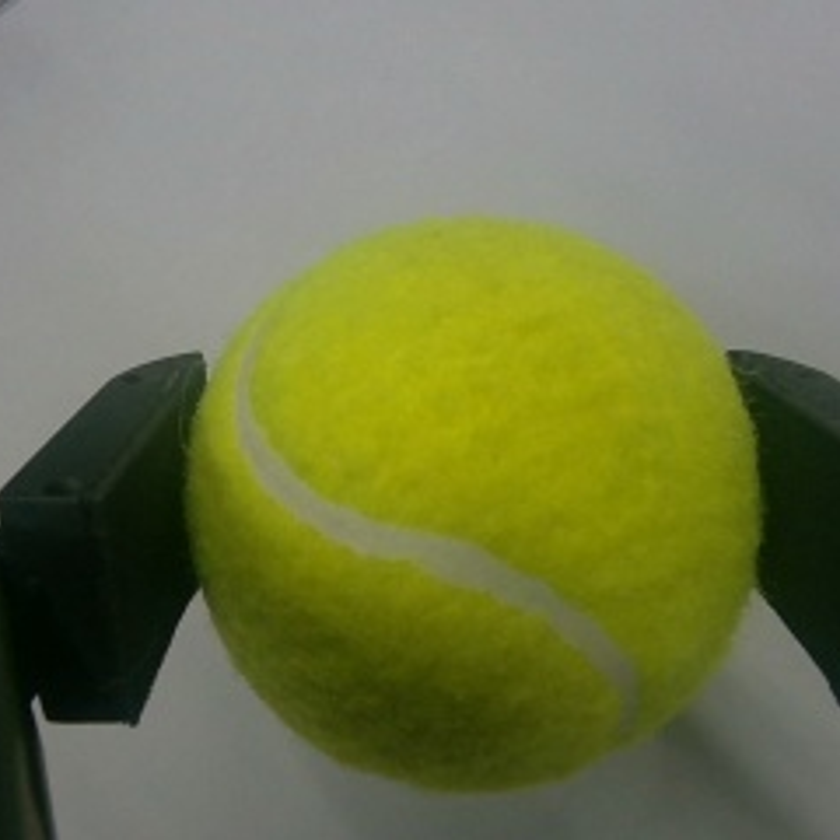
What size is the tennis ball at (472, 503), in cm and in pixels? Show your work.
Real size ≈ 6.3 cm
Edges: (472, 218), (472, 789)
Size in the image = 789 - 218 = 571 px
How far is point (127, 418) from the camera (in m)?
0.08
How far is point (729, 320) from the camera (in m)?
0.16
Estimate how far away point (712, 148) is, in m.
0.18
